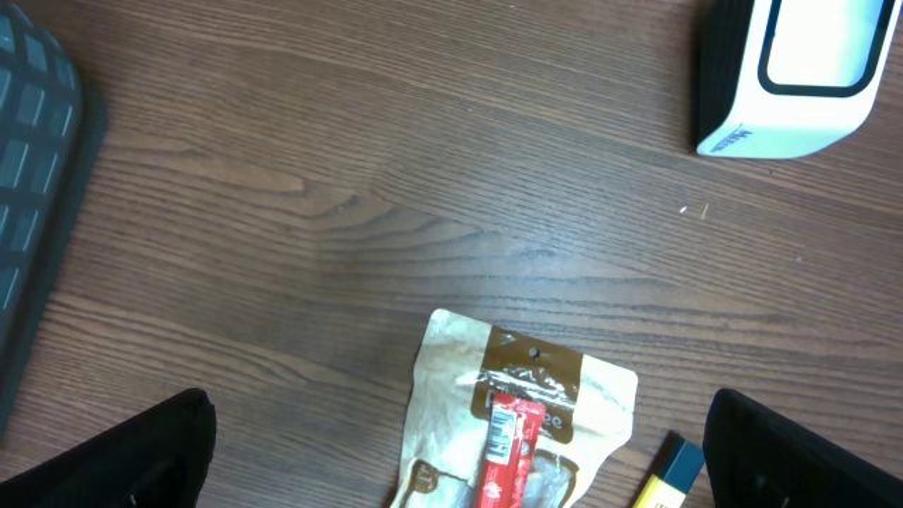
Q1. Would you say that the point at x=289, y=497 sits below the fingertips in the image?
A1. yes

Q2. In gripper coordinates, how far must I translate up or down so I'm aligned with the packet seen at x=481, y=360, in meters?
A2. down by 0.132

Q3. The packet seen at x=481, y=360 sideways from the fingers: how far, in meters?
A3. right by 0.019

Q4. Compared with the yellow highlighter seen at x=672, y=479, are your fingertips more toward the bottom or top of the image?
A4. top

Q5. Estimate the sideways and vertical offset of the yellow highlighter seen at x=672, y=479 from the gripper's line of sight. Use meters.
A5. right by 0.151 and down by 0.205

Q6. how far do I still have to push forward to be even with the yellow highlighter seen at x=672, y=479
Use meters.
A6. 0.143

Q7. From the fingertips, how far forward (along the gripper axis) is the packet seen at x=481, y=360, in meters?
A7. 0.181

